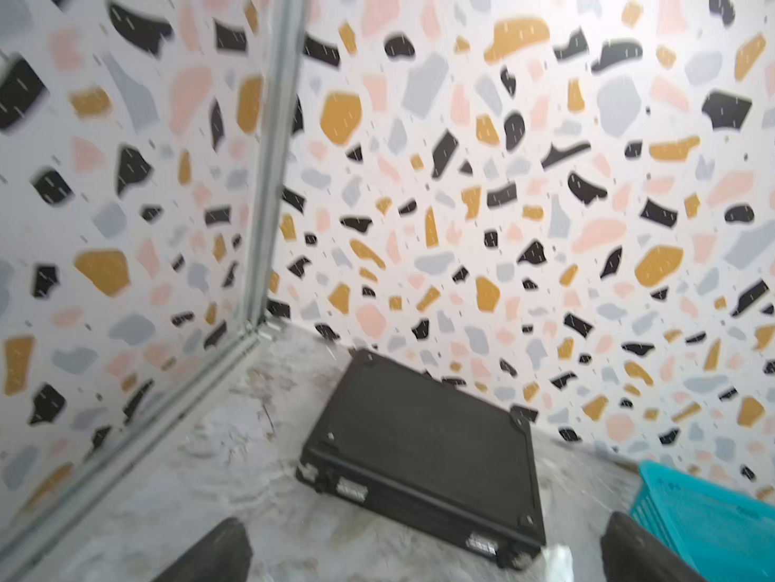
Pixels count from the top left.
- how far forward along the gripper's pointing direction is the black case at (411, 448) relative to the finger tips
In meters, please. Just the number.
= 0.251
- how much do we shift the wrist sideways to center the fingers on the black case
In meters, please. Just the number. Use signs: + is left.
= +0.016
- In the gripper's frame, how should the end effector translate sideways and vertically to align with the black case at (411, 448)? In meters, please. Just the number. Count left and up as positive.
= (+0.016, -0.216)
